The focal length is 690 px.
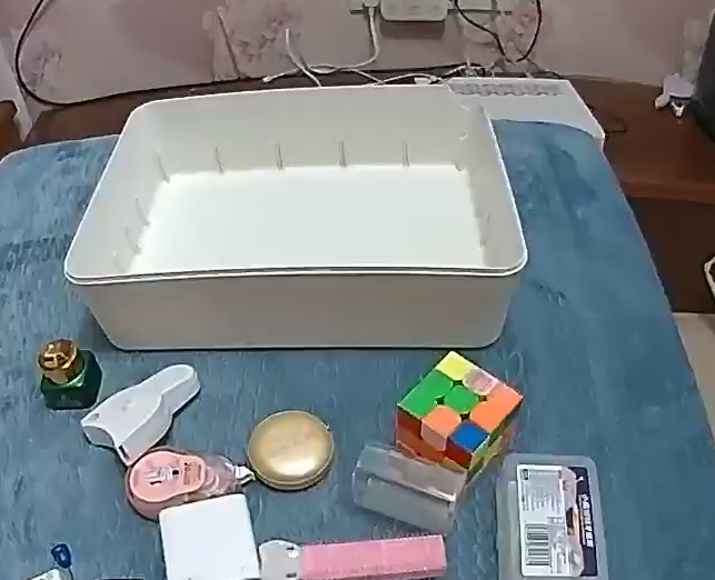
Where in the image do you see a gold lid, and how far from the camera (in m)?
[57, 355], 0.435 m

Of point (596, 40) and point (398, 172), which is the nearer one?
point (398, 172)

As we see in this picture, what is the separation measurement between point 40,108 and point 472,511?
1.399 meters

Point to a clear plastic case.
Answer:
[552,532]

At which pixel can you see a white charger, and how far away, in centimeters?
(208, 550), 34.7 centimeters

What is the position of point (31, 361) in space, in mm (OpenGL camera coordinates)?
(-250, -49, -487)

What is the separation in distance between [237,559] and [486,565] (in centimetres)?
14.4

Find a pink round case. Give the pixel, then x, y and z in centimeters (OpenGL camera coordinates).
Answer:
(172, 479), at (-11.1, -11.4, -39.3)

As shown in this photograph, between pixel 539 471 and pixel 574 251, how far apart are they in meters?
0.239

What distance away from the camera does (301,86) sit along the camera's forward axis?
1370 mm

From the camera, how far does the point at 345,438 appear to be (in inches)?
17.01

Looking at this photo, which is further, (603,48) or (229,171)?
(603,48)

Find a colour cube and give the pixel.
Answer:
(457, 415)

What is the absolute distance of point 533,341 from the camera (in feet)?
1.606

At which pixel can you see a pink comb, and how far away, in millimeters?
(359, 559), 351 millimeters

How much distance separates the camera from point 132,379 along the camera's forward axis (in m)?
0.470

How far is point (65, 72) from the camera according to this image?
54.10 inches

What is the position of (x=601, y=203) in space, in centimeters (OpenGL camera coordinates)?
(22.4, 8.6, -60.5)

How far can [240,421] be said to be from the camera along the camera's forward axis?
1.453 feet

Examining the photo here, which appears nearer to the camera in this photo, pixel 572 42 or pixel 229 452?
pixel 229 452

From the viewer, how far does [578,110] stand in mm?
1227

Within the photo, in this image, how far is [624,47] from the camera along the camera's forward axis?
4.485 ft

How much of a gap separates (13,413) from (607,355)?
0.437 m
